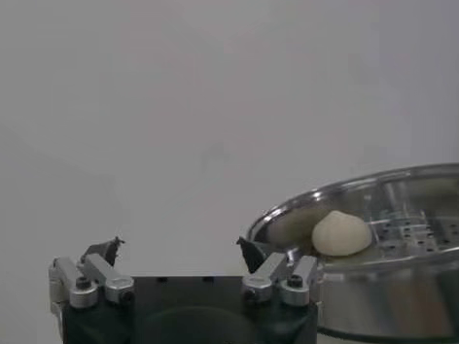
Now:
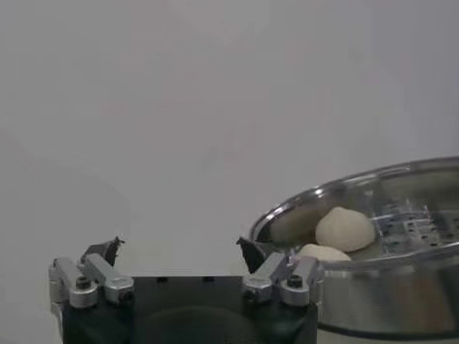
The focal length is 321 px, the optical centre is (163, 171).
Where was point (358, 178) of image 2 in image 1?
[358, 182]
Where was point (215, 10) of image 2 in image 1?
[217, 10]
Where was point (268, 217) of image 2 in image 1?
[266, 218]
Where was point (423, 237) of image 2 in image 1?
[420, 242]
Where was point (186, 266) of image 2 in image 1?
[180, 267]
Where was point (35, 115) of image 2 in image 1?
[32, 110]
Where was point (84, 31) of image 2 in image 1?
[84, 27]
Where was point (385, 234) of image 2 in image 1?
[381, 239]
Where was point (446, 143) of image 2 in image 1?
[441, 150]
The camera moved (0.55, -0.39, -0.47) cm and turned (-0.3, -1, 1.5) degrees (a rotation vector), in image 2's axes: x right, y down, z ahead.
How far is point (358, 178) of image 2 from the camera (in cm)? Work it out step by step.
In image 1: (358, 182)
Lens distortion: small
Without the rotation = (358, 182) rotated by (0.3, 1, -1.5) degrees = (366, 175)
Shift in x = 366 - 358 = 8 px, too small to triangulate
Depth by eye ≈ 47.7 cm
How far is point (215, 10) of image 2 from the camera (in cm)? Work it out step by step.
In image 1: (217, 10)
Lens distortion: small
Without the rotation = (217, 10) rotated by (0.3, 1, -1.5) degrees = (219, 6)
Shift in x = 219 - 215 = 4 px, too small to triangulate
Depth by eye ≈ 63.8 cm
